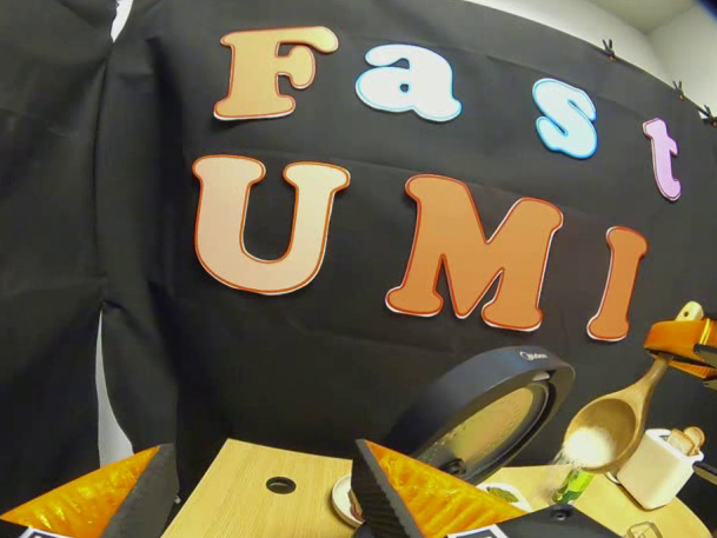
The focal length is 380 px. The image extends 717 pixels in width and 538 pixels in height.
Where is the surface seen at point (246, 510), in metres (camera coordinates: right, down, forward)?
(-0.161, 0.469, 0.500)

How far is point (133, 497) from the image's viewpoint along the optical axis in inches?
3.19

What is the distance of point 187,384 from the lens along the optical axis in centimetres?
88.6

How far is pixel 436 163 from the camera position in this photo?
767 mm

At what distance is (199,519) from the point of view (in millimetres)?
441

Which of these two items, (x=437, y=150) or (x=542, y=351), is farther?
(x=437, y=150)

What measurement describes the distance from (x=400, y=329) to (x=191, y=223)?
531mm

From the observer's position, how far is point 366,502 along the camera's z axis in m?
0.120

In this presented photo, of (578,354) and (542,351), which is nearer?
(542,351)

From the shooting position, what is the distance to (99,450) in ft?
2.487

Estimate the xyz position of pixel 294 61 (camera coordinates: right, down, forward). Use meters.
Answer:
(-0.113, -0.549, 0.750)

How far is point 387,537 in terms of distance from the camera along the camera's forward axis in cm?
9.2

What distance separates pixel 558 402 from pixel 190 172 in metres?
0.830

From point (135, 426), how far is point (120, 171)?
0.801m

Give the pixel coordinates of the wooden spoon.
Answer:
(611, 422)

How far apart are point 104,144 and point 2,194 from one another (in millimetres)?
352

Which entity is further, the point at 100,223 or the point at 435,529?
the point at 100,223

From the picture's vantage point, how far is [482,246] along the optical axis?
770 mm
